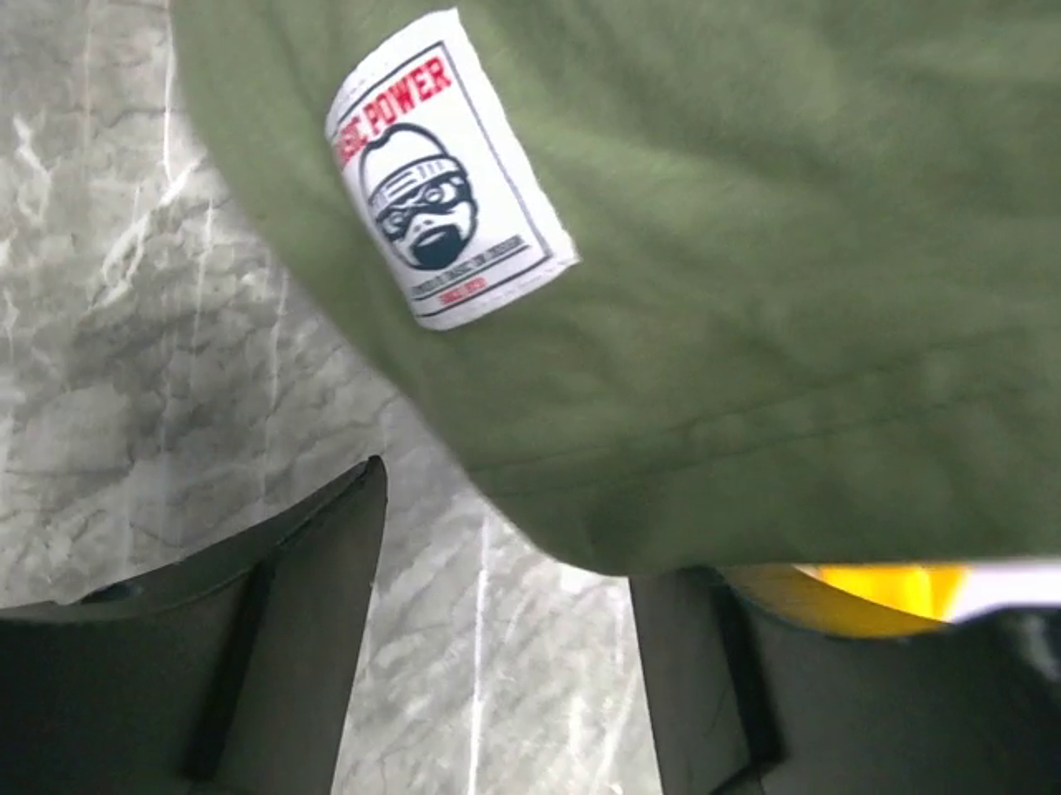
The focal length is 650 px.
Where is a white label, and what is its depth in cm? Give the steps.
Location: (461, 222)
Edge pixels: (376, 50), (504, 304)
Size in pixels = √((504 - 376)² + (304 - 50)²) = 284 px
Physical size ≈ 3.7 cm
Distance = focal length · physical size / size in pixels = 650 · 3.7 / 284 = 8.5 cm
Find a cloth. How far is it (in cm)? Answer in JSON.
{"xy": [793, 356], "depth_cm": 8.0}
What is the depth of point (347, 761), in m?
0.177
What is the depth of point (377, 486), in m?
0.141
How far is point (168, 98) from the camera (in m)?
0.142
